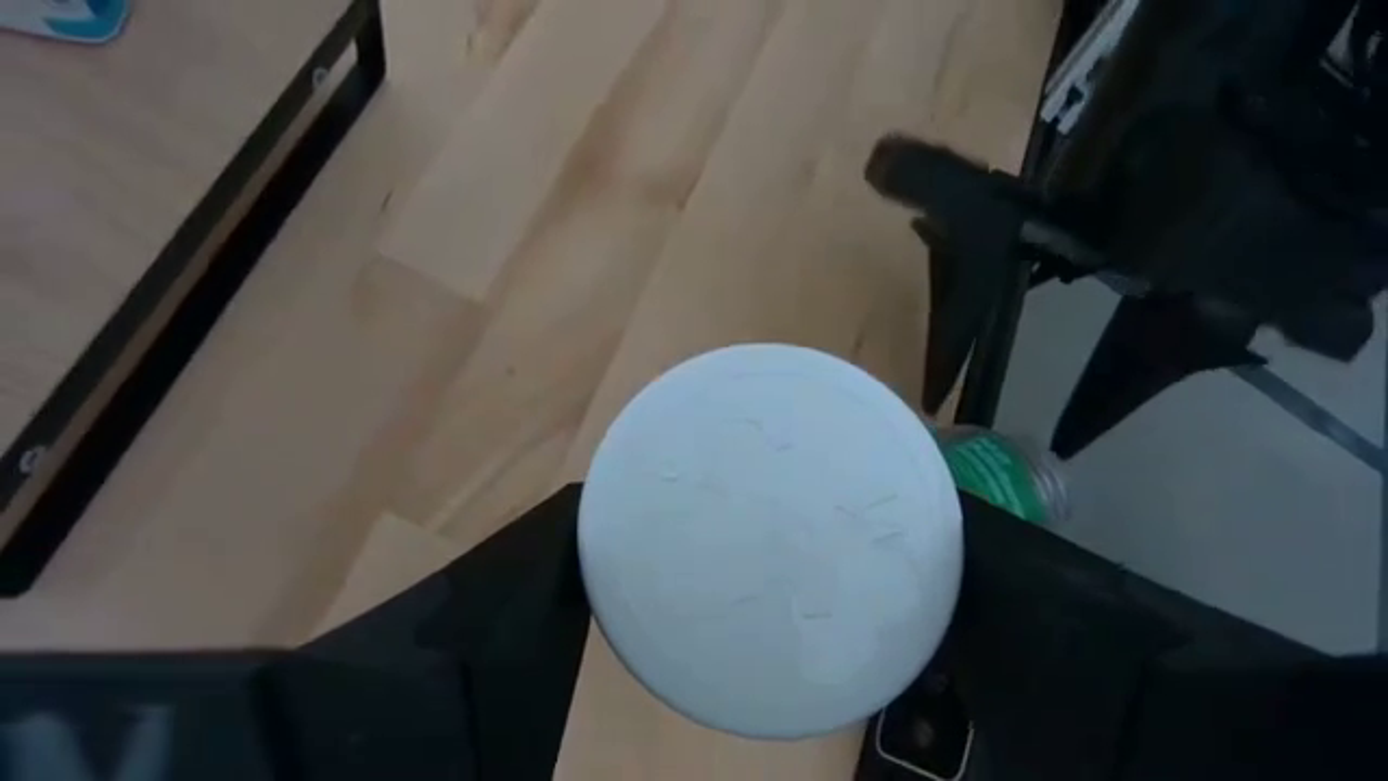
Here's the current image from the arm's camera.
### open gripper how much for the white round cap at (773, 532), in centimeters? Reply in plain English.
In reality, the white round cap at (773, 532) is 4.8cm wide.

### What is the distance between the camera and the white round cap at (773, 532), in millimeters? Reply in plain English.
In this image, the depth of the white round cap at (773, 532) is roughly 87mm.

